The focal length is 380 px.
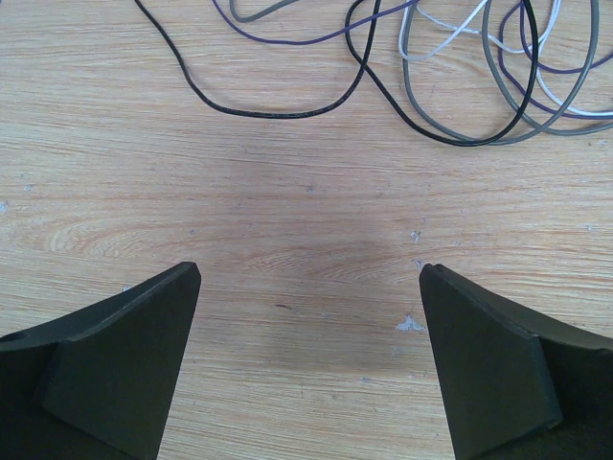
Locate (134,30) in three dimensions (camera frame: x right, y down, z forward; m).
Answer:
(-0.114, -0.133, 0.246)

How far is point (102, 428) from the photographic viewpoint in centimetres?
8.3

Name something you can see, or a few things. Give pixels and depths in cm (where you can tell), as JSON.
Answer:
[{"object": "wires", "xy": [273, 115]}, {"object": "wooden table", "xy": [287, 211], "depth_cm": 19.9}]

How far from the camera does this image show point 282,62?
0.743 feet

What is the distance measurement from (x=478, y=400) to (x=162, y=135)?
0.205 m

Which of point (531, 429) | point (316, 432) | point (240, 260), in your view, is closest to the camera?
point (531, 429)

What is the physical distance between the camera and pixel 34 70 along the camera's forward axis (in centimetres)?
24.4

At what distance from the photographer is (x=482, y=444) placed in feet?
0.314

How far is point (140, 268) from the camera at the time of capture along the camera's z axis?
19.7cm

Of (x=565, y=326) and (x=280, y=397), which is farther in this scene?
(x=280, y=397)

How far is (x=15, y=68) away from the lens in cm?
24.6

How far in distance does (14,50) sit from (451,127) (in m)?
0.288

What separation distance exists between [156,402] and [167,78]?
0.194 m

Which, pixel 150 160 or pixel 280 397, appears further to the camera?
pixel 150 160

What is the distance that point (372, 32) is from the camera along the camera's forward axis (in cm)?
22.3

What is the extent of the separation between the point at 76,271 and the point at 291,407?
5.30 inches

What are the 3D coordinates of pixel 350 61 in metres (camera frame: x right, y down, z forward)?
(0.026, -0.101, 0.222)

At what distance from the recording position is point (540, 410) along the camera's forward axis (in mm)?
71
